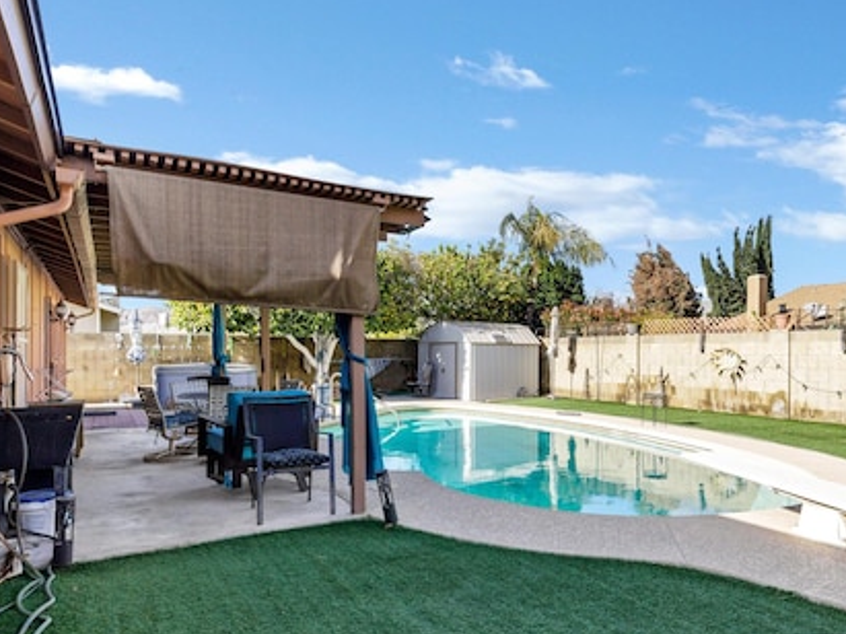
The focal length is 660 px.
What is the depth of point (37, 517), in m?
4.89
